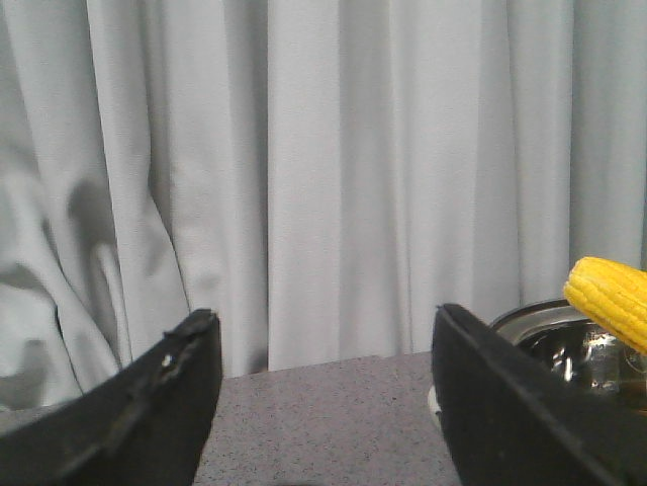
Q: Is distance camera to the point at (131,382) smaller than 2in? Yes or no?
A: no
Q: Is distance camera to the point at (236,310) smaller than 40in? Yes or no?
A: yes
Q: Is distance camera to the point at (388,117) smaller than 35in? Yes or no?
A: yes
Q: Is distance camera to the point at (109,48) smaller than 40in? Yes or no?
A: yes
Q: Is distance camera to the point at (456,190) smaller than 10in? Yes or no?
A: no
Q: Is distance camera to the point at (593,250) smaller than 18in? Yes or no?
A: no
